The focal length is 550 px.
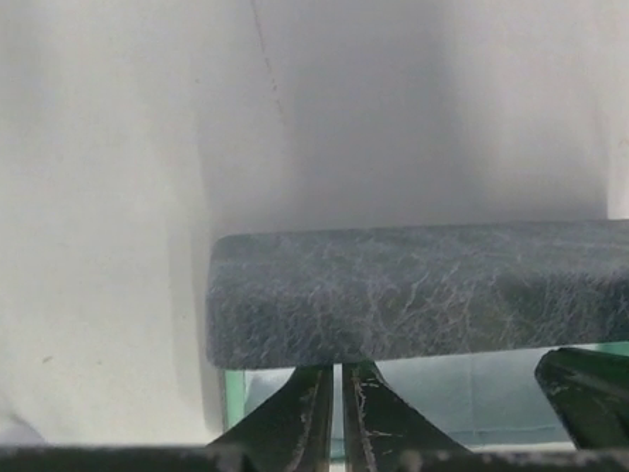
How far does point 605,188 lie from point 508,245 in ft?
0.29

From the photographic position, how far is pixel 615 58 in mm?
206

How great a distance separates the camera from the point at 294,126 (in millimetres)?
191

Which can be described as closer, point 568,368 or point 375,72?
point 568,368

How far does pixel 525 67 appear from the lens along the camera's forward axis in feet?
0.66

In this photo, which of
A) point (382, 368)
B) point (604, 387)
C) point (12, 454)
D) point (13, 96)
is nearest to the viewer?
point (12, 454)

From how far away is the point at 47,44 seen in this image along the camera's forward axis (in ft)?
0.58

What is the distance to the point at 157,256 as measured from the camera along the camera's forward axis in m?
0.19

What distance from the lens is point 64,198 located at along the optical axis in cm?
18.2

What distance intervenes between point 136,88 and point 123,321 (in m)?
0.08

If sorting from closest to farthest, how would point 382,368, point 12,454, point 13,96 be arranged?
point 12,454 → point 13,96 → point 382,368

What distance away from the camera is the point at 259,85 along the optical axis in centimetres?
18.8

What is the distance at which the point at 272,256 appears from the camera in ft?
0.46

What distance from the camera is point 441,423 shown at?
20.7 cm

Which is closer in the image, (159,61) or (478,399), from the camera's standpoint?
(159,61)

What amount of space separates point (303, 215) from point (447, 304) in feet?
0.29

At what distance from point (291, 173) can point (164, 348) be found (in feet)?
0.24

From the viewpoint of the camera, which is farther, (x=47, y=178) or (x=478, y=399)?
(x=478, y=399)

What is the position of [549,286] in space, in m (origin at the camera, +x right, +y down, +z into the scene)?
(0.052, 0.011, 0.120)

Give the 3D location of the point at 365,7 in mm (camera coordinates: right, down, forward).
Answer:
(17, -77, 191)

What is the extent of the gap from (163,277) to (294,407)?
10.8cm

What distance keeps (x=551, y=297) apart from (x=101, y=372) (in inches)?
5.80

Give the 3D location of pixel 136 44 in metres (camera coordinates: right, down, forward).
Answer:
(-0.056, -0.060, 0.182)
